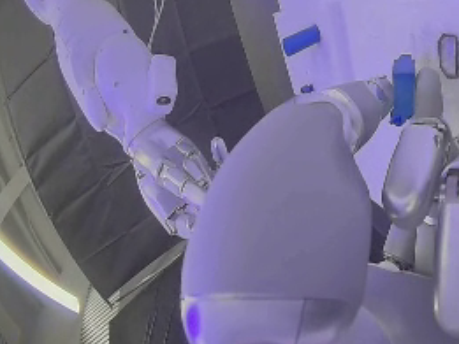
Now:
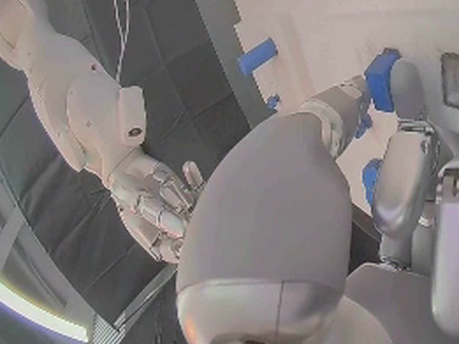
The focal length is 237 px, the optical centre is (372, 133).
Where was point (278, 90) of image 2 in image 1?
[314, 78]
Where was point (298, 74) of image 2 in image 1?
[341, 62]
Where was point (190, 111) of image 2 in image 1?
[210, 102]
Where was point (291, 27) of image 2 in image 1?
[339, 15]
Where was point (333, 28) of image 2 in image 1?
[388, 16]
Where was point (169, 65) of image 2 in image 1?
[193, 54]
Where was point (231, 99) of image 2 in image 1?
[250, 96]
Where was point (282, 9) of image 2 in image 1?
out of view
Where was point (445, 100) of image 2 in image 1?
out of view
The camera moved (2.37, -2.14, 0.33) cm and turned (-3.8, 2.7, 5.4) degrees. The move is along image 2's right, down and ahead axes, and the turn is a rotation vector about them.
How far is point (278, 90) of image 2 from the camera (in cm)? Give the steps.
Match in image 1: (314, 78)
Lens distortion: too large to triangulate
Depth ≈ 26.8 cm
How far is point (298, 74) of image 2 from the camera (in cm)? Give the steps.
Match in image 1: (341, 62)
Lens distortion: too large to triangulate
Depth ≈ 21.7 cm
